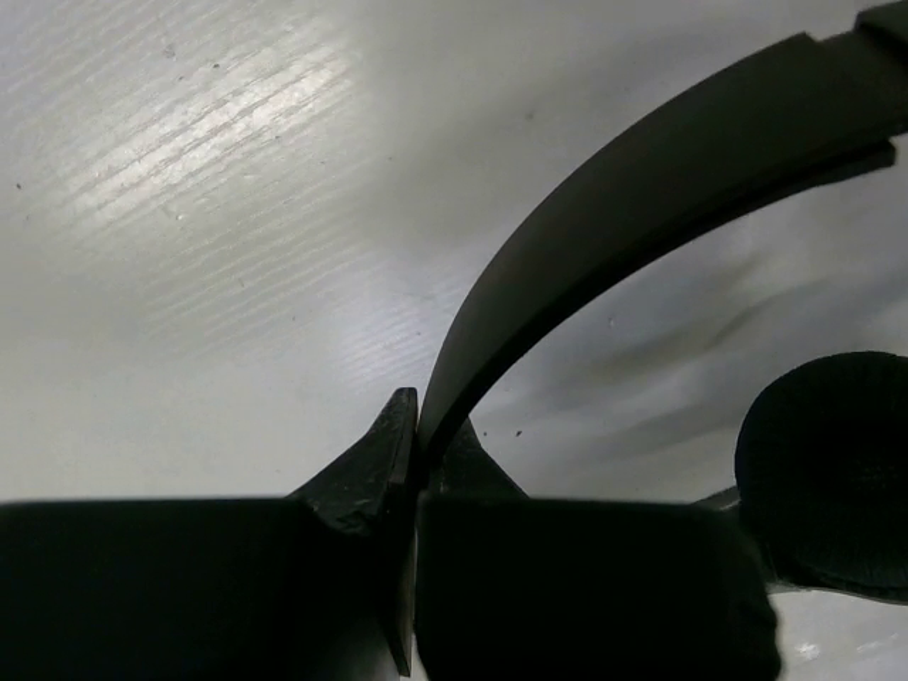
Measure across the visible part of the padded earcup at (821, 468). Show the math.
Physical size ≈ 6.4 cm
Opposite edges: (821, 359), (821, 580)
Apparent size = 580 − 359 = 221 px
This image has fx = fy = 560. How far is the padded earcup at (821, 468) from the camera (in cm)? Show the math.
Depth = focal length × physical size ÷ apparent size = 560 × 6.4 ÷ 221 = 16.2 cm
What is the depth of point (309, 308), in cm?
19.8
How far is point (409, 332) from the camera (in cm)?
20.6
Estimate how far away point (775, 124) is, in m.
0.061
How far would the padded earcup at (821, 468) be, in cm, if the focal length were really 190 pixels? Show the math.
Depth = focal length × physical size ÷ apparent size = 190 × 6.4 ÷ 221 = 5.5 cm
